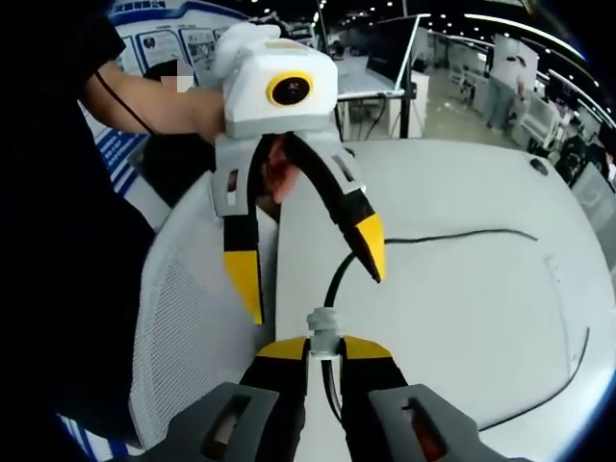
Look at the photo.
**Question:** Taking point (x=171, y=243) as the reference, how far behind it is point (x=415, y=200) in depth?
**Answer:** Around 150 mm, I think.

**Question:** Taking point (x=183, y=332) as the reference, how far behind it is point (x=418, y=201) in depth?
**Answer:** Around 169 mm, I think.

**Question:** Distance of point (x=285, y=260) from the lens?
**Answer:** It's about 332 mm away.

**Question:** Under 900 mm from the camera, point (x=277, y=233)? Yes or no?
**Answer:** yes

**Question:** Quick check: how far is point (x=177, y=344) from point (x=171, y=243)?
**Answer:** About 129 mm, straight-line.

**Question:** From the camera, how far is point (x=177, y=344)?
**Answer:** About 181 mm from the camera.

